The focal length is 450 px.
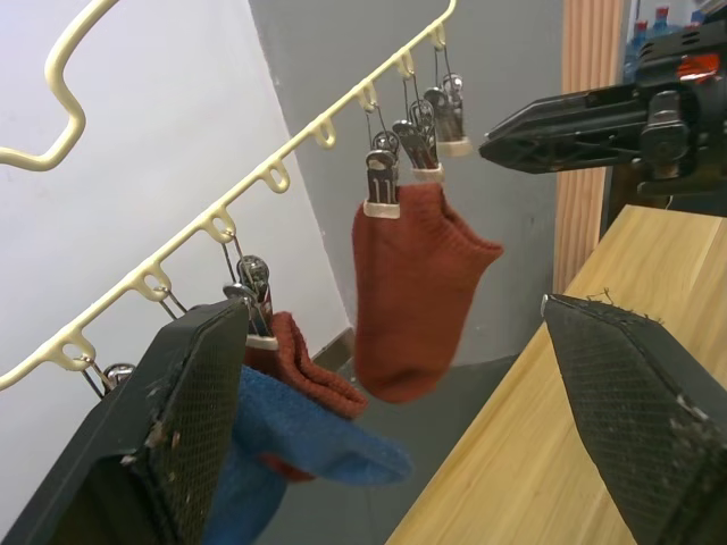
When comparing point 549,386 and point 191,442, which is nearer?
point 191,442

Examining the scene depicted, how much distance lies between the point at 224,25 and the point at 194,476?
3.162 ft

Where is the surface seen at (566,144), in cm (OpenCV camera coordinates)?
(8.9, -5.3, 19.1)

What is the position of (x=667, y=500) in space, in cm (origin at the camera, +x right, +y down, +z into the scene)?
(4.5, 3.4, 6.4)

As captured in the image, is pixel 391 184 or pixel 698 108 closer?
pixel 698 108

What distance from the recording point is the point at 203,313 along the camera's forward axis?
87 mm

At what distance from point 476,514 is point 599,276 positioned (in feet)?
0.90

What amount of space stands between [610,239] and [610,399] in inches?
19.01

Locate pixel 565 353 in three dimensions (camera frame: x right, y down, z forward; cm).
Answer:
(4.5, 1.9, 9.7)

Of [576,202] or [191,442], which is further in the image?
[576,202]

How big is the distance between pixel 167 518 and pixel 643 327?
0.08 m

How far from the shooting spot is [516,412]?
34.4 centimetres

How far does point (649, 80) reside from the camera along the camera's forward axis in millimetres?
168

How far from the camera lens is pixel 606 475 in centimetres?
8.1

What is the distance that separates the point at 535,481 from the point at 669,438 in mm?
277

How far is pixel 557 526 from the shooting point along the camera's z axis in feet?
0.90

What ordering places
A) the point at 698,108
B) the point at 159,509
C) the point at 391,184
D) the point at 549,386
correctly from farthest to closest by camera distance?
1. the point at 549,386
2. the point at 391,184
3. the point at 698,108
4. the point at 159,509

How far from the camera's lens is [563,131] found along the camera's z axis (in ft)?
0.62

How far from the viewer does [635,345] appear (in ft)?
0.23

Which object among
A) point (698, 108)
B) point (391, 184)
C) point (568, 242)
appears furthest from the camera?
point (568, 242)

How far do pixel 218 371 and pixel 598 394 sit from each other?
0.230 feet

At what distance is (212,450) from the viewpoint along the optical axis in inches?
3.03

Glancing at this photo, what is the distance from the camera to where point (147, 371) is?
0.07 m
